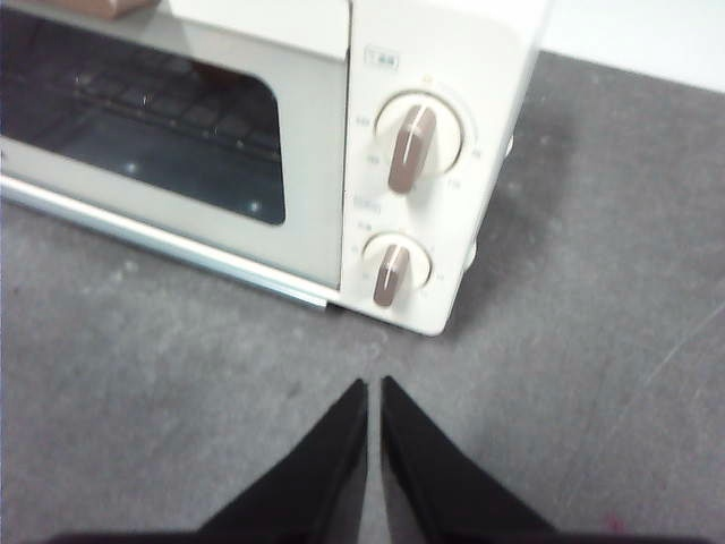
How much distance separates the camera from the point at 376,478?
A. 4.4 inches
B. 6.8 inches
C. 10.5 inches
C.
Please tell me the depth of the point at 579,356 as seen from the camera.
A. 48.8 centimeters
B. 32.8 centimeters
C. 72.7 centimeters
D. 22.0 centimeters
B.
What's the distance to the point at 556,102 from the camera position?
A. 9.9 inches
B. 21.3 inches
B.
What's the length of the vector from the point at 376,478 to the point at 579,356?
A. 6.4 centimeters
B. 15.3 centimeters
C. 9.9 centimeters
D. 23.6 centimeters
B.
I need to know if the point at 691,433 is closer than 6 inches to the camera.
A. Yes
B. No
B.
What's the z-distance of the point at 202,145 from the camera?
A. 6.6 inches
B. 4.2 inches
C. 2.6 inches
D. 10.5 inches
D.
